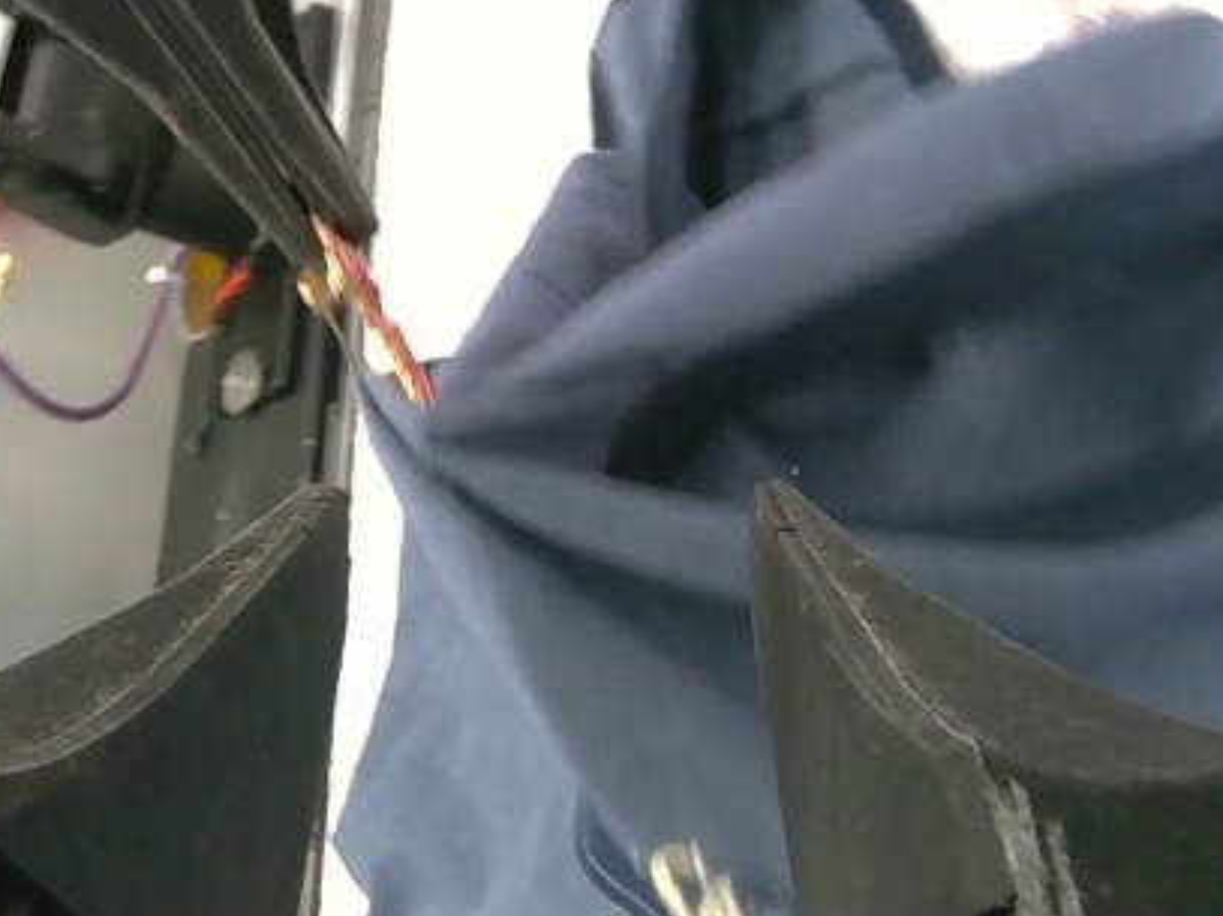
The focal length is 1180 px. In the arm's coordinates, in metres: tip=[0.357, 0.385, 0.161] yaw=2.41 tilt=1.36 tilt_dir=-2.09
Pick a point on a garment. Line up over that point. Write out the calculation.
Garment: pixel (1038, 313)
Where the gripper would land: (1046, 637)
Error right in the image ≈ 0.023 m
Error up in the image ≈ 0.055 m
Image right, in the arm's axes = (cos(yaw), sin(yaw)) = (cos(2.41), sin(2.41)) = (-0.744, 0.668)
Image up, in the arm's axes = (-sin(yaw), cos(yaw)) = (-0.668, -0.744)
Move = error right × image right + error up × image up = 0.023 × (-0.744, 0.668) + 0.055 × (-0.668, -0.744) = (-0.054, -0.026) m
Target = tip + move = (0.357, 0.385) + (-0.054, -0.026) = (0.303, 0.359) m
Distance to move = √((-0.054)² + (-0.026)²) = 0.060 m
Lined up before moving (within 0.02 m)? 0.060 ≥ 0.02, so no
